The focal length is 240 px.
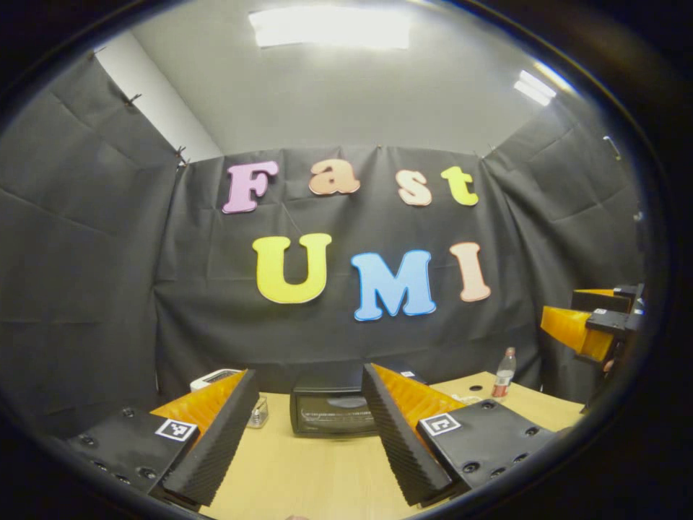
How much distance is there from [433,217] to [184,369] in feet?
4.992

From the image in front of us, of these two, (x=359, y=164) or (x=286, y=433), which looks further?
(x=359, y=164)

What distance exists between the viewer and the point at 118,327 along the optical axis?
0.529 metres

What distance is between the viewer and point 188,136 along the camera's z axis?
1520 millimetres

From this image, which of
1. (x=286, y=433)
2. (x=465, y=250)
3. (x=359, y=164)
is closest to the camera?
(x=286, y=433)

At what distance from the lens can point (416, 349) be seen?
0.915m

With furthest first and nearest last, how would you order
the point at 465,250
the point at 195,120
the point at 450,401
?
the point at 195,120 → the point at 465,250 → the point at 450,401

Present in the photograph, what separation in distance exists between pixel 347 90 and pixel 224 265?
81.94 inches

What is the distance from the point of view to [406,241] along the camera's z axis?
108.5cm

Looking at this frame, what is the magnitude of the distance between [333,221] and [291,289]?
42.2 centimetres

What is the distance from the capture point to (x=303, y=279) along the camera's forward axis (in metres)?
0.986

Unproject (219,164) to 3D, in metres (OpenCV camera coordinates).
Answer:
(-0.760, -0.695, 1.169)

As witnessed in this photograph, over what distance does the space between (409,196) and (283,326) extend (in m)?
0.972

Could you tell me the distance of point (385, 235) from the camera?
1.088m

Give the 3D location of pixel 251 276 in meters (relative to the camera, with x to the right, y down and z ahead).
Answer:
(-0.418, 0.086, 0.957)

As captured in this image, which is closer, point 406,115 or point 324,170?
point 324,170

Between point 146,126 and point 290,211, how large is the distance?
44.97 inches

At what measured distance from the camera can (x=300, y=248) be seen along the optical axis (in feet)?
3.393

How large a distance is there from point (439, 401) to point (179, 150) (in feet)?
6.239

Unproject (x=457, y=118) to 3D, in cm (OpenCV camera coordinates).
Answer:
(127.5, -165.8, 179.9)

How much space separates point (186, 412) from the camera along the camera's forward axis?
0.069 metres

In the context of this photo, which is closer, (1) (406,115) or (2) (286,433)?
(2) (286,433)

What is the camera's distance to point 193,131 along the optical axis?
1596 millimetres
